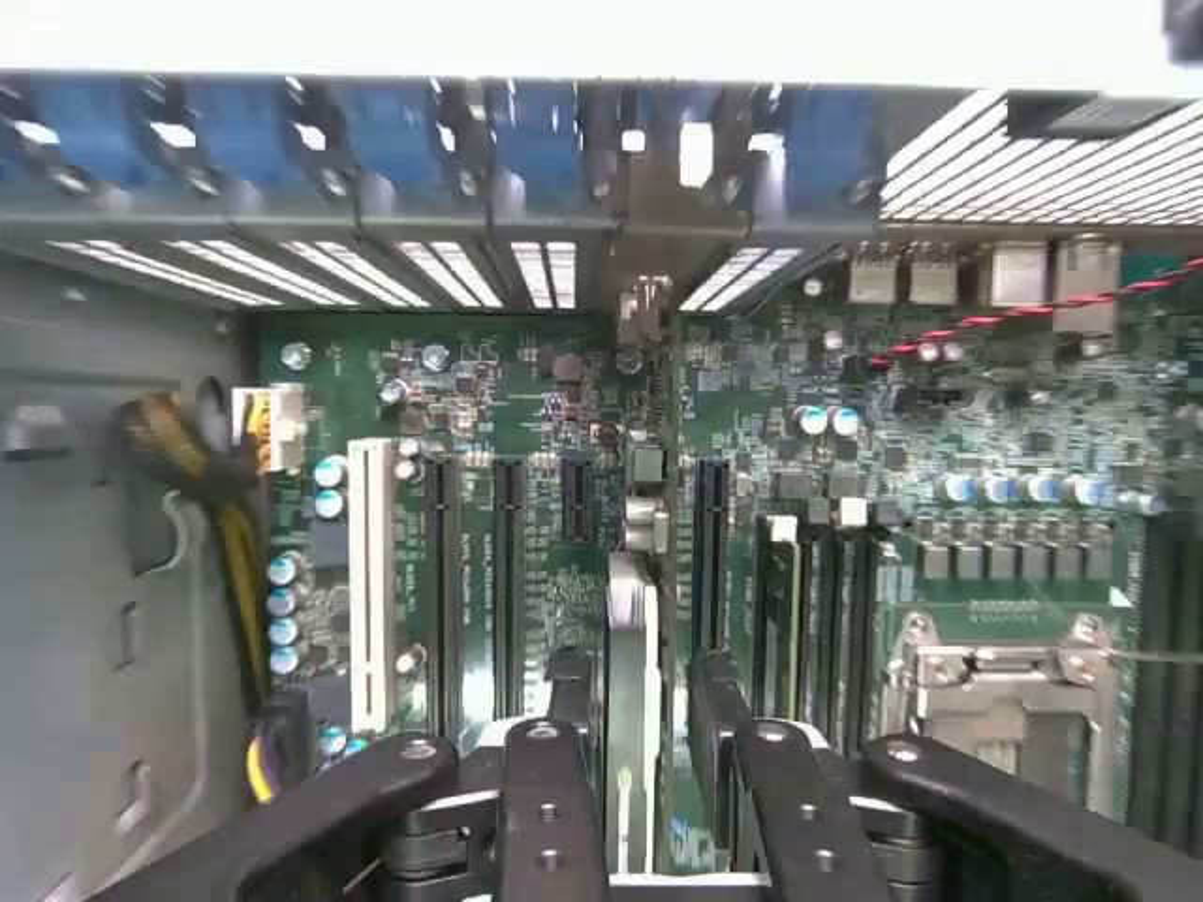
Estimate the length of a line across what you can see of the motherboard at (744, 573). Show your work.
Real span ≈ 27.3 cm
Edge pixels: (273, 589), (1144, 561)
Span in pixels = √((1144 − 273)² + (589 − 561)²) = 871 px
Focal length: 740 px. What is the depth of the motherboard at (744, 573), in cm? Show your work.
Depth = focal length × real span ÷ span in pixels = 740 × 27.3 ÷ 871 = 23.2 cm
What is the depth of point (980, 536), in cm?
23.1
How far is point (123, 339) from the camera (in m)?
0.17
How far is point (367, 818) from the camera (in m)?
0.09
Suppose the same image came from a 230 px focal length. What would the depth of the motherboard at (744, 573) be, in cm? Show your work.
Depth = focal length × real span ÷ span in pixels = 230 × 27.3 ÷ 871 = 7.2 cm
